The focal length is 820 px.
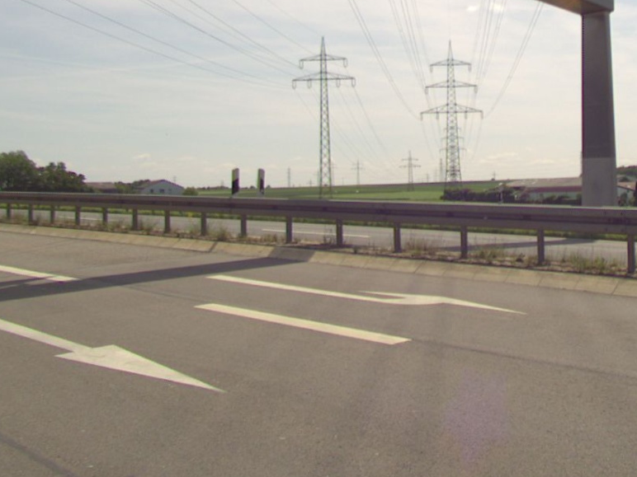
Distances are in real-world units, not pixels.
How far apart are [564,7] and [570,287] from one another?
13579 millimetres

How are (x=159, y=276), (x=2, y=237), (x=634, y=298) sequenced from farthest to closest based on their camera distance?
1. (x=2, y=237)
2. (x=159, y=276)
3. (x=634, y=298)

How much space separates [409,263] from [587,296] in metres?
3.04

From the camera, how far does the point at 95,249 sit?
54.6ft

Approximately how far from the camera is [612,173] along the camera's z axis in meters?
21.1

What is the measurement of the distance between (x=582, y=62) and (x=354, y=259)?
12477 mm

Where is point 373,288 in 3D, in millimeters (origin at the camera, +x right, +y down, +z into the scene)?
(678, 579, 9955)

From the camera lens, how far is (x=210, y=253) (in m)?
14.9

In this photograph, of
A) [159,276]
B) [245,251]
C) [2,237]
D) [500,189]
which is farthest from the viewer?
[500,189]

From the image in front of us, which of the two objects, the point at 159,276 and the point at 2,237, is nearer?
the point at 159,276

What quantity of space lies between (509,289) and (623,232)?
151cm

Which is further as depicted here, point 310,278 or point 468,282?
point 310,278

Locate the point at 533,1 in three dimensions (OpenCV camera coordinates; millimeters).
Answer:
(5452, -5859, 19999)

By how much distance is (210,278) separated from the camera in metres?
11.6

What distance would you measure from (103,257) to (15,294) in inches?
170

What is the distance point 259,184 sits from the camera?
51.6 ft

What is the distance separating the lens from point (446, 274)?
10.7m

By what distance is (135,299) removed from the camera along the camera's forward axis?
989 cm

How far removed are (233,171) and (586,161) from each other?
10.8m

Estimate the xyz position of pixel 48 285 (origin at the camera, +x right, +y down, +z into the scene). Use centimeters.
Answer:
(-345, 57, 1140)

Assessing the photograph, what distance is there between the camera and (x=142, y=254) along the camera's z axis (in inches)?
607

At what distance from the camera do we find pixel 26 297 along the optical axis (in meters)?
10.4

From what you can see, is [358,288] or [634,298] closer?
[634,298]
